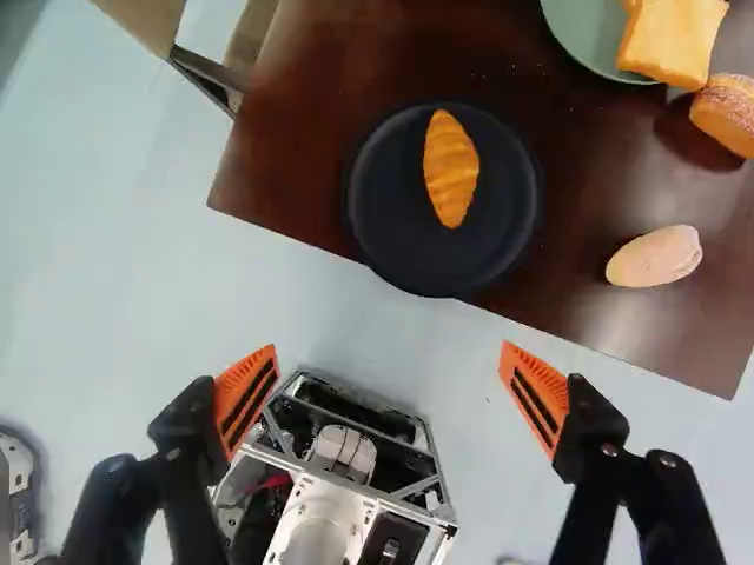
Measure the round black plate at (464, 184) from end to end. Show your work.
Physical span ~ 24.0 cm
Edge pixels: (359, 245), (526, 149)
Apparent span = sqrt((526 - 359)**2 + (245 - 149)**2) = 193 px
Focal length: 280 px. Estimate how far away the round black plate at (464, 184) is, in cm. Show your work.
Distance from the camera = focal length * physical span / apparent span = 280 * 24.0 / 193 = 34.8 cm
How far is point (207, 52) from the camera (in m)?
0.99
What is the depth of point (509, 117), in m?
0.37
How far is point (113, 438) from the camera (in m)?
1.14
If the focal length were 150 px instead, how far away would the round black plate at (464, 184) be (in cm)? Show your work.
Distance from the camera = focal length * physical span / apparent span = 150 * 24.0 / 193 = 18.7 cm
